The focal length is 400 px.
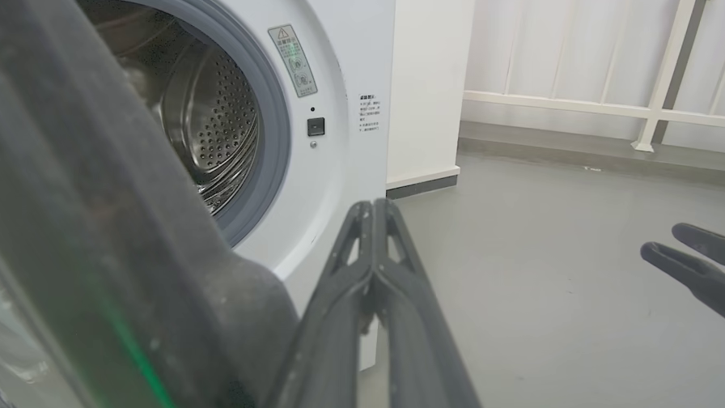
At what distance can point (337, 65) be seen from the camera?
0.460m

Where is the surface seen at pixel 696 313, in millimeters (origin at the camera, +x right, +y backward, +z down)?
(761, -863, 252)

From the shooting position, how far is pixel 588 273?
0.999 metres

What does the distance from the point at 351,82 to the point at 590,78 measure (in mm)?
1406

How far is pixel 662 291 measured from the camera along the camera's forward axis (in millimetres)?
931

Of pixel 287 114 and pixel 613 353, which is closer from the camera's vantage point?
pixel 287 114

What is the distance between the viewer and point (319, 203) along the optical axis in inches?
21.53

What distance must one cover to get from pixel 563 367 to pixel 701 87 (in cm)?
127.8

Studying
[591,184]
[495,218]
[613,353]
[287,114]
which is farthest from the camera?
[591,184]

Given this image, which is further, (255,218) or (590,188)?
(590,188)

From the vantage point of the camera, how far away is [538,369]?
749 mm

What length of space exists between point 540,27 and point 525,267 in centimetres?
99.9

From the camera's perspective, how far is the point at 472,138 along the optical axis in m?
1.735

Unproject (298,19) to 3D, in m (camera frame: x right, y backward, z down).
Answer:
(-0.071, -0.430, -0.202)

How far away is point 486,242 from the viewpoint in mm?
1118

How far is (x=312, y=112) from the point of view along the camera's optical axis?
0.487 m

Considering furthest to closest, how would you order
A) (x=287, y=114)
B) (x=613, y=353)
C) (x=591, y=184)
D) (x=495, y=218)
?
(x=591, y=184) → (x=495, y=218) → (x=613, y=353) → (x=287, y=114)

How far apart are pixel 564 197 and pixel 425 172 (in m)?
0.494

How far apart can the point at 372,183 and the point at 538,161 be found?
1325 millimetres

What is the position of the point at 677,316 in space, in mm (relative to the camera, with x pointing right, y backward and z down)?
(713, -862, 256)

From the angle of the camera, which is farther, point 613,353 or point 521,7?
point 521,7

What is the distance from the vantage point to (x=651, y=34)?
1318 mm

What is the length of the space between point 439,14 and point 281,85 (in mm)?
874
